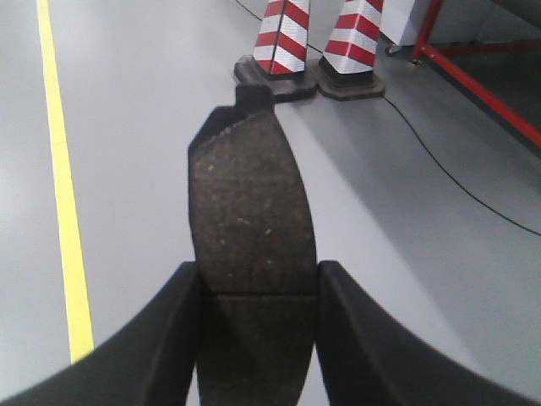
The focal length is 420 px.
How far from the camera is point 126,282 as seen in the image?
3.903 ft

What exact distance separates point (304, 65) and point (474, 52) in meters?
1.30

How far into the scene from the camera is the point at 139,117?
5.675ft

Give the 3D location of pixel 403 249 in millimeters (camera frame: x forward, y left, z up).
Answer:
(1419, -485, -223)

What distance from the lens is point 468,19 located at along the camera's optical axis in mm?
2449

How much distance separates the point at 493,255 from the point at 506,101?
3.930 ft

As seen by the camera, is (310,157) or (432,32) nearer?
(310,157)

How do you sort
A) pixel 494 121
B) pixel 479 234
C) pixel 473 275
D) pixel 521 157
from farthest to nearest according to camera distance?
pixel 494 121, pixel 521 157, pixel 479 234, pixel 473 275

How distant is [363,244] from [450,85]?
4.441 feet

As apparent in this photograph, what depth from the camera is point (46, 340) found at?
104.9 cm

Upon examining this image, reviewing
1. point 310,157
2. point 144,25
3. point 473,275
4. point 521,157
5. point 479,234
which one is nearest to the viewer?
point 473,275

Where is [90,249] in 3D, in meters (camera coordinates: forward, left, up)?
(1.254, 0.509, -0.194)

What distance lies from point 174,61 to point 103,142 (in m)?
0.70

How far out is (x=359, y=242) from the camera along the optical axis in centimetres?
141.6

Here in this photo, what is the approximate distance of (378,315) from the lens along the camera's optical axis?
3.48 inches

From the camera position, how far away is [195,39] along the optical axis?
7.529 feet

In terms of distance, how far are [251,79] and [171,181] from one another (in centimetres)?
73.3

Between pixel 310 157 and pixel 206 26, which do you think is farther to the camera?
pixel 206 26

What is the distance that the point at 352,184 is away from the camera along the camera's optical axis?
1621 millimetres

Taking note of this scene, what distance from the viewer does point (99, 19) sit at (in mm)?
2314

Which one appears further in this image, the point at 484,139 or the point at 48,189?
the point at 484,139

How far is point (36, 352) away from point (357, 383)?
3.811ft

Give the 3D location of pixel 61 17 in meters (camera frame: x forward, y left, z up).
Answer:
(2.286, 1.081, 0.908)
